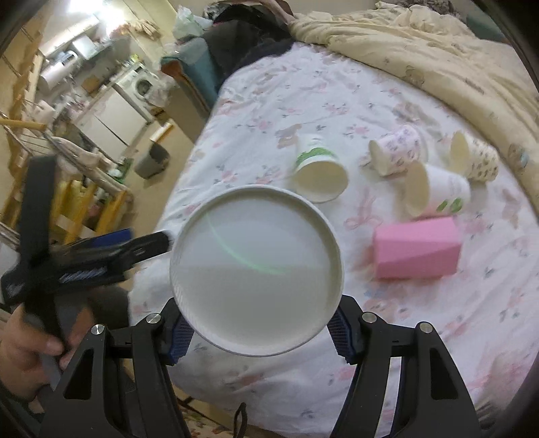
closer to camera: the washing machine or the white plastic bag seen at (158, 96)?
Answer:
The white plastic bag
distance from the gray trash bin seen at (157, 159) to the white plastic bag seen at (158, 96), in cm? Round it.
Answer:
~75 cm
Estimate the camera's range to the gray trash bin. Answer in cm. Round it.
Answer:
~136 cm
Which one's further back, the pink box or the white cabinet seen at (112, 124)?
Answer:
The white cabinet
